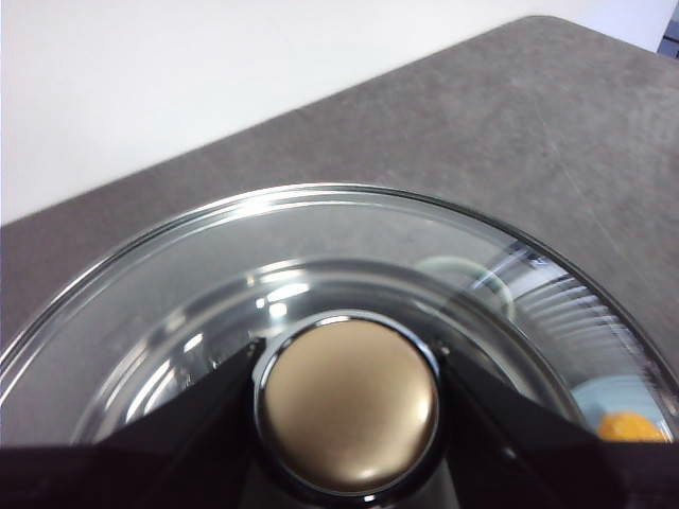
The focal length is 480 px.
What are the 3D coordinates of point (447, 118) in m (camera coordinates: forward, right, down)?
(0.661, 0.136, -0.188)

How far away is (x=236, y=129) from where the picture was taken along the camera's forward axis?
0.654m

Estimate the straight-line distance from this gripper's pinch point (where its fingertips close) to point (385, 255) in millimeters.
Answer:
62

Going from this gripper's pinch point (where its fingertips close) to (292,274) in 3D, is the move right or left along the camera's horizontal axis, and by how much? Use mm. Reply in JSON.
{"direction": "left", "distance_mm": 21}

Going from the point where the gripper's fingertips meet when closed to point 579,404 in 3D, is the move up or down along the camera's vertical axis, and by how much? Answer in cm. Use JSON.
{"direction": "down", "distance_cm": 2.4}

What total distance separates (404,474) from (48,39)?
1.768 ft

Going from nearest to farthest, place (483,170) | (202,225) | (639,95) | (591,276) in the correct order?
(202,225), (591,276), (483,170), (639,95)

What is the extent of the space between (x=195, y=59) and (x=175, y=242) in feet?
1.491

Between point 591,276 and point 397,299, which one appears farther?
point 591,276

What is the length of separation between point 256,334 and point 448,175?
17.72 inches

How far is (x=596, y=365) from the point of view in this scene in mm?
166

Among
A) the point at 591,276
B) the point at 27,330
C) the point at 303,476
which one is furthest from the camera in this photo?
the point at 591,276

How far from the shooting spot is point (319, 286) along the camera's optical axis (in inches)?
7.14

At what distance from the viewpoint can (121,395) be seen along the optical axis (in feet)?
0.525

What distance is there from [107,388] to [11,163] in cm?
46.7

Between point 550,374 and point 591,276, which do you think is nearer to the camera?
point 550,374

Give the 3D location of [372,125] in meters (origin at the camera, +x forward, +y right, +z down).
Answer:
(0.656, 0.035, -0.177)

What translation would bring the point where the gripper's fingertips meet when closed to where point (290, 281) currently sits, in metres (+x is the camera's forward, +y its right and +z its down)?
(0.049, -0.022, -0.017)

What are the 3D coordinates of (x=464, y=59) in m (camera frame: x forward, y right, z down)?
(0.775, 0.187, -0.313)

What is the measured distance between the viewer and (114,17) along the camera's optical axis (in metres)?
0.488

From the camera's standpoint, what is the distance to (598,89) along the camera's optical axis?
0.700m

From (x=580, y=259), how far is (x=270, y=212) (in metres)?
0.389

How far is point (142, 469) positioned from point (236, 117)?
0.621 meters

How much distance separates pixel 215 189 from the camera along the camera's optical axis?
57.2 cm

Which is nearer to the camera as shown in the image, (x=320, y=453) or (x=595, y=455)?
(x=595, y=455)

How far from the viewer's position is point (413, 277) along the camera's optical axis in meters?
0.182

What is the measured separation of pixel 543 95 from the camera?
27.27 inches
